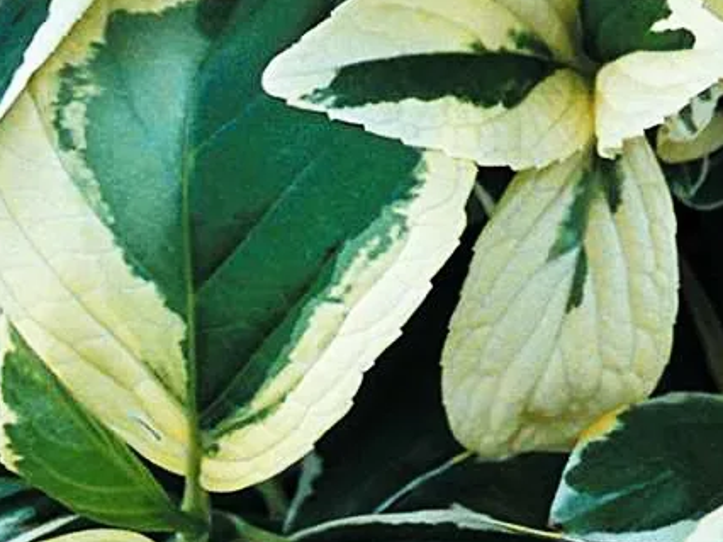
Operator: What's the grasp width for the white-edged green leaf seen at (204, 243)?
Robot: about 0.080 meters
